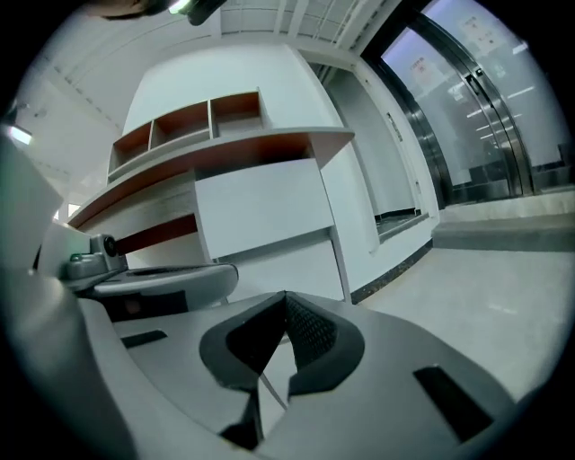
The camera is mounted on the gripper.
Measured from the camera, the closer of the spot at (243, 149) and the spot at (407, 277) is the spot at (243, 149).
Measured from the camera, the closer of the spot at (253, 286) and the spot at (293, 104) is the spot at (253, 286).
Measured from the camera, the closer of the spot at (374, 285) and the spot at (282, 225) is the spot at (282, 225).
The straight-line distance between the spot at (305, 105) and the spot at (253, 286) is 1013 millimeters.
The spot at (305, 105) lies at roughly 696 millimeters from the camera.
